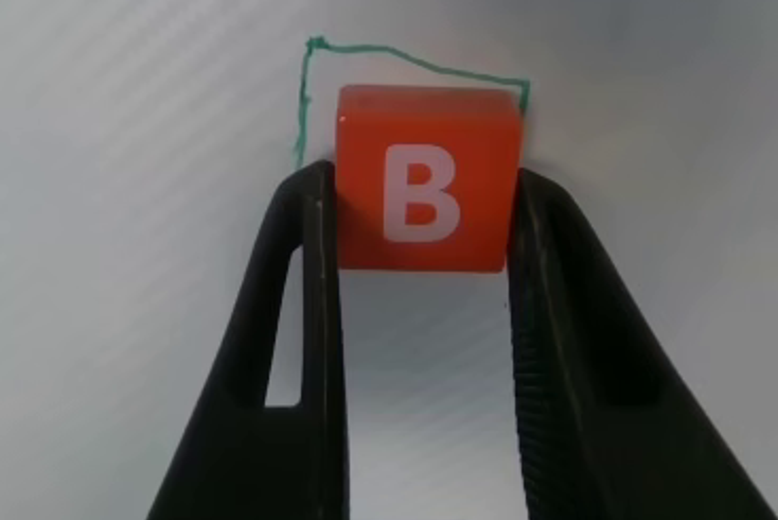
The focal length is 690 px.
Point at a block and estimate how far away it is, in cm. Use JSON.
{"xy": [429, 141], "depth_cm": 11.1}
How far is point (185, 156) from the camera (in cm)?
13.1
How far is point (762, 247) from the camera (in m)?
0.138
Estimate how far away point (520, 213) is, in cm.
11.3
